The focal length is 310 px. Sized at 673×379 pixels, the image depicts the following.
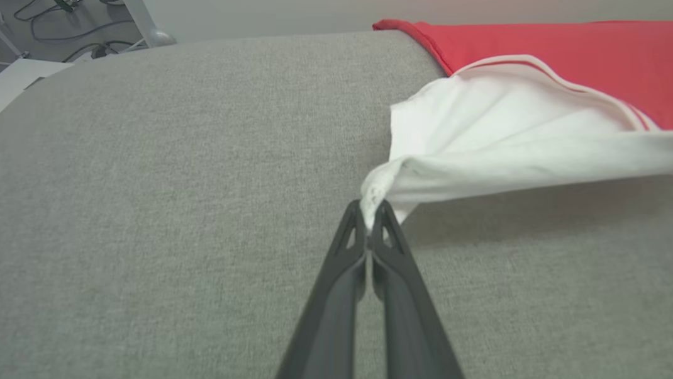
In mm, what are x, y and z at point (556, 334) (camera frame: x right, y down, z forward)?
(92, 61, 121)

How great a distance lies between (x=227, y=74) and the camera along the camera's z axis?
0.753 feet

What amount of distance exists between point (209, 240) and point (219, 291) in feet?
0.09

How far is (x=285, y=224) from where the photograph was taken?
0.15m

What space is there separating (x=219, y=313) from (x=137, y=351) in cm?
3.5

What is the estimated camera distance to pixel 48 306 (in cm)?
14.1

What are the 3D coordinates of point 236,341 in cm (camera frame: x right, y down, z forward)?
(-4.0, 6.2, 12.6)

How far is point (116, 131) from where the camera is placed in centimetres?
20.2

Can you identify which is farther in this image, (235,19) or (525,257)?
(235,19)

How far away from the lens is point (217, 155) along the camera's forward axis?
0.597 feet

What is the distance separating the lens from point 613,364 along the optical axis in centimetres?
11.4

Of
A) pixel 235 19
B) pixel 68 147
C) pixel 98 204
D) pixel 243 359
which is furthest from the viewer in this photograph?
pixel 235 19

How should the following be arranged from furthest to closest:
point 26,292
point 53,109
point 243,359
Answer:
point 53,109 → point 26,292 → point 243,359

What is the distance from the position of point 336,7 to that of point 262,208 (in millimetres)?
398

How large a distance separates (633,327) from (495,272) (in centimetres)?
6.2

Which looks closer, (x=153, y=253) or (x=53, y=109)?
(x=153, y=253)

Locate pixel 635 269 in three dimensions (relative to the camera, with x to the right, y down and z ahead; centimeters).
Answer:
(14.3, 3.9, 13.3)

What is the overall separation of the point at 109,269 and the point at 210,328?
0.201 feet

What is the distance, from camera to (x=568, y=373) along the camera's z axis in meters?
0.11

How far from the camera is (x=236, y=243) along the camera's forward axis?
0.490ft

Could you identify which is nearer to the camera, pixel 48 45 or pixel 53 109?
pixel 53 109

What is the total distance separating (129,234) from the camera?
15.8 centimetres

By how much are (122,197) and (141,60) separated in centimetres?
14.4
